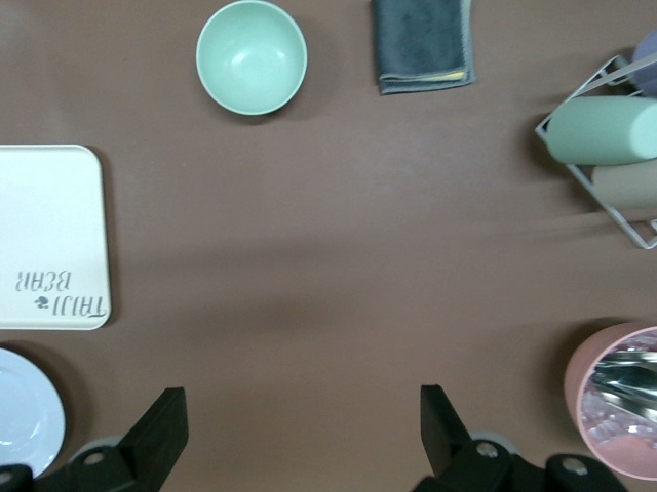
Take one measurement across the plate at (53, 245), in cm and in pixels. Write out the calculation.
Physical size ≈ 26.8 cm
Opposite edges: (55, 146), (55, 329)
Size in the image = 329 - 146 = 183 px
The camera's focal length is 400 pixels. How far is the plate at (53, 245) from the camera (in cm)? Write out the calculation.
Distance = focal length * physical size / size in the image = 400 * 26.8 / 183 = 58.6 cm
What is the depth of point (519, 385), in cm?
57.2
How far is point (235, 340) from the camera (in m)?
0.581
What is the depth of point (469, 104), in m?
0.526
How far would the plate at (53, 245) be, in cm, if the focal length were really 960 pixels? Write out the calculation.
Distance = focal length * physical size / size in the image = 960 * 26.8 / 183 = 140.6 cm
